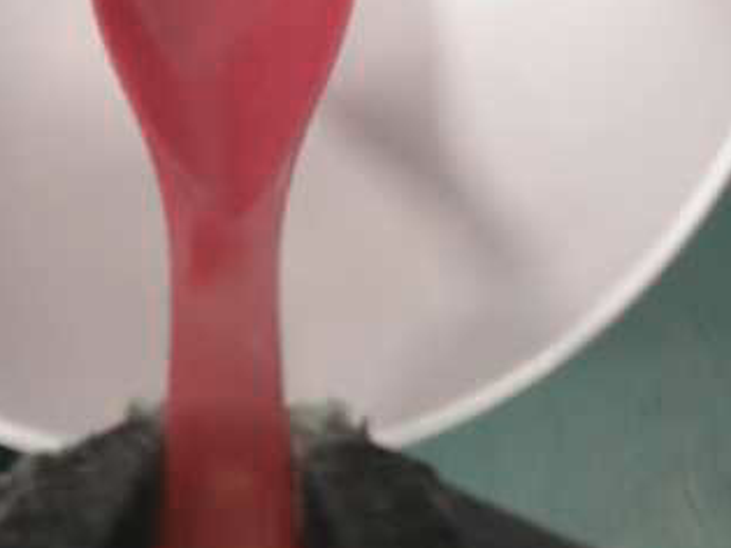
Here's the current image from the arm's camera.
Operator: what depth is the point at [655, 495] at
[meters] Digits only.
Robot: 0.278
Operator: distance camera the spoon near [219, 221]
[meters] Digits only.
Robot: 0.171
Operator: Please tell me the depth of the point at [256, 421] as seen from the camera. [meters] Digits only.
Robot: 0.155
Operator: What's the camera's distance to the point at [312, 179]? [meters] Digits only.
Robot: 0.235
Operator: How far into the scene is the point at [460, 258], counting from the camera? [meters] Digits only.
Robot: 0.218
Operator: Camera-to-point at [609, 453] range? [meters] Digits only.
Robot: 0.275
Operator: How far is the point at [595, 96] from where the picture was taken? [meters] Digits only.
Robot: 0.215
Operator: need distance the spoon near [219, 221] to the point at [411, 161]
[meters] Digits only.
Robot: 0.066
